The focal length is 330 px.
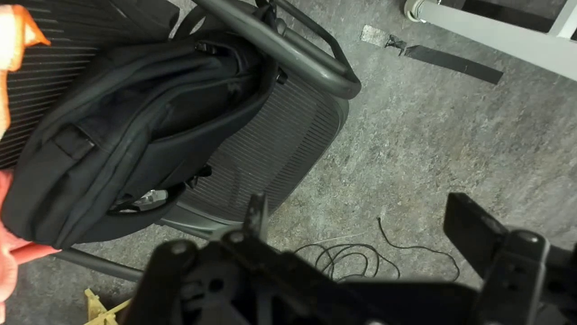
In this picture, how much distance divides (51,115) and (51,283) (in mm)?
1655

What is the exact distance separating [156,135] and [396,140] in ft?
3.789

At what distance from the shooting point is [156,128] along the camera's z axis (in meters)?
0.355

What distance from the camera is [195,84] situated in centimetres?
41.2

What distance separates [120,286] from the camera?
5.362 ft

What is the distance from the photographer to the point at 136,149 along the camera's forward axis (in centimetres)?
34.0

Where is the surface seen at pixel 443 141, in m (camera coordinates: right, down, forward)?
(0.646, -0.091, 1.389)

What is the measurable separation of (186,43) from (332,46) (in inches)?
22.94

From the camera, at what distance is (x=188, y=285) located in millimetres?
96

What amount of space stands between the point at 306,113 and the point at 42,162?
1.814 ft

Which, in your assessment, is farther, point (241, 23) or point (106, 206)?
point (241, 23)

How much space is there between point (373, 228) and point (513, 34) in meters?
1.081

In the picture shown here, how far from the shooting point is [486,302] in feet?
0.252

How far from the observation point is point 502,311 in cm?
7.4

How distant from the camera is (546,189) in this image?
161.3cm

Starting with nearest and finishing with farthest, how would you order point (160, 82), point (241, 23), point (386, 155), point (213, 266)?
point (213, 266) → point (160, 82) → point (241, 23) → point (386, 155)

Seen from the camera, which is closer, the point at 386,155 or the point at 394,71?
the point at 394,71

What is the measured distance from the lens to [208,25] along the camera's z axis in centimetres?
58.9

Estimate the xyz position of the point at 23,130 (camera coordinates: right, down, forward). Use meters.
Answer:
(-0.288, -0.035, 0.358)

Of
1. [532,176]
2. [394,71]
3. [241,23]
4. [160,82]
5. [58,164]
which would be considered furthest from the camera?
[532,176]

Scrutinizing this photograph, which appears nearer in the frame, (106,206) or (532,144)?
(106,206)

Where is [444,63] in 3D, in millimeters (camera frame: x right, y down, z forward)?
(563, -363, 1205)

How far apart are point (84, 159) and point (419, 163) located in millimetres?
1337
